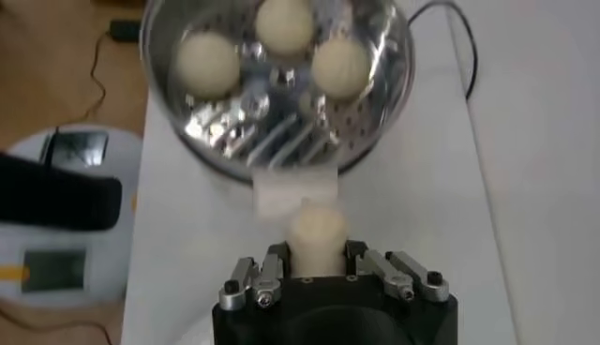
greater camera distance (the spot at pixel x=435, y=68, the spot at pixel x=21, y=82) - The spot at pixel x=21, y=82
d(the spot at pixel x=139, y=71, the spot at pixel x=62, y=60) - 329 mm
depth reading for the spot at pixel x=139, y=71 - 1351 mm
